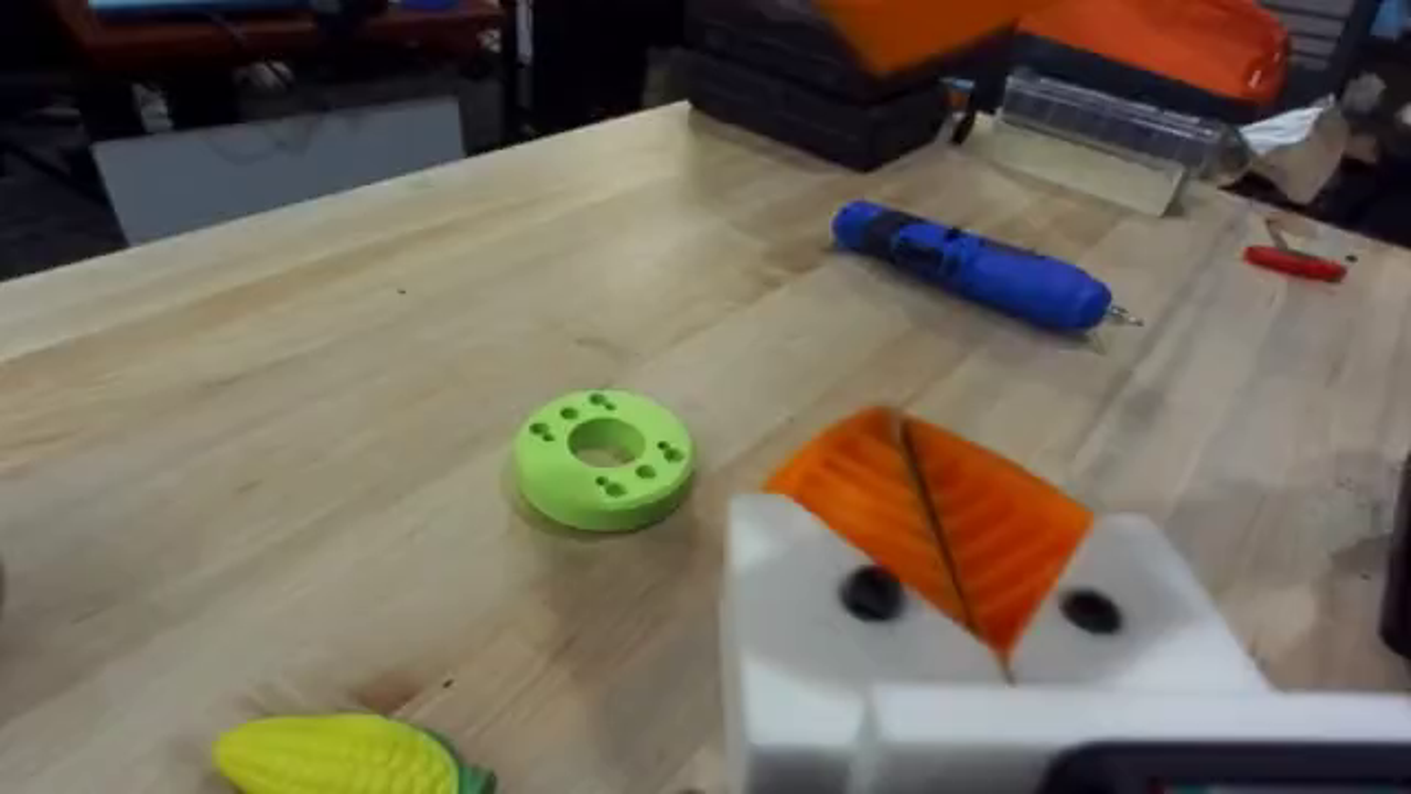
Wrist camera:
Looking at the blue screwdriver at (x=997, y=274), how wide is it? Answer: 4.2 cm
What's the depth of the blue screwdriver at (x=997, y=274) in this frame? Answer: 56.9 cm
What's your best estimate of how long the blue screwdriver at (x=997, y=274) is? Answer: 24.2 cm
